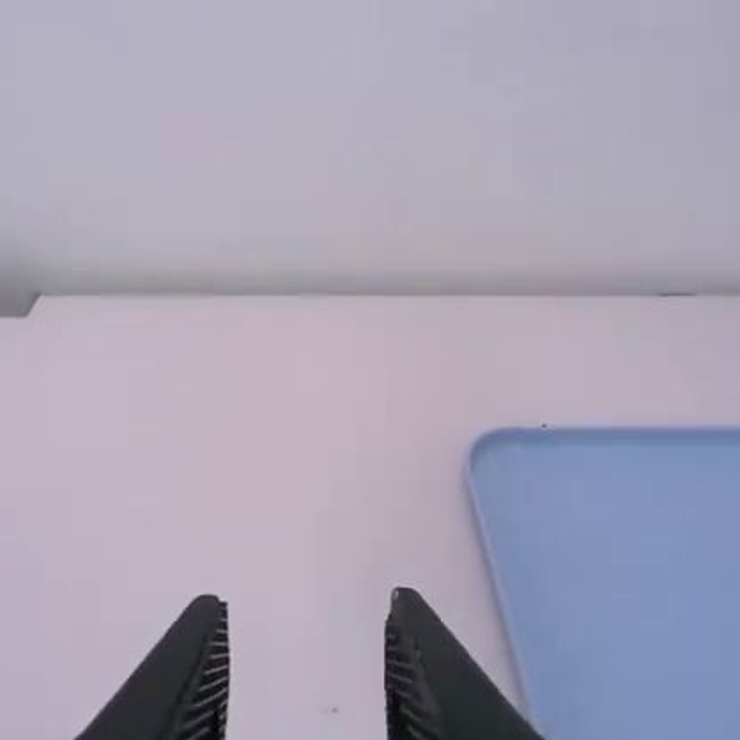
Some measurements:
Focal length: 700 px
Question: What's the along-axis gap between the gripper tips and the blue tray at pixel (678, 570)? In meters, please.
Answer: 0.211

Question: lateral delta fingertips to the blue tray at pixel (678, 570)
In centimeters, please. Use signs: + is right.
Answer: 19.6

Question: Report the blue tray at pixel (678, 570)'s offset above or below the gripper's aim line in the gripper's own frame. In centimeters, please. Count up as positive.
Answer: -17.7

